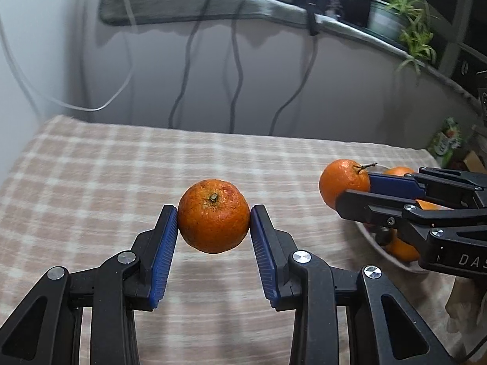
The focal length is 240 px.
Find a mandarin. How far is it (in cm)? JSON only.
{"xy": [214, 221], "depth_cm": 10.8}
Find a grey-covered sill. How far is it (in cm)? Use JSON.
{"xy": [219, 2], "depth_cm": 38.6}
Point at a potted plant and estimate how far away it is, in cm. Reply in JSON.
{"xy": [396, 6], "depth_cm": 41.9}
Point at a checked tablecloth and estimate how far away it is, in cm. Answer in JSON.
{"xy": [100, 171], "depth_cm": 25.7}
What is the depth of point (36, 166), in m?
0.238
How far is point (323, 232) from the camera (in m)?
0.240
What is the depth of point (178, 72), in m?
0.476
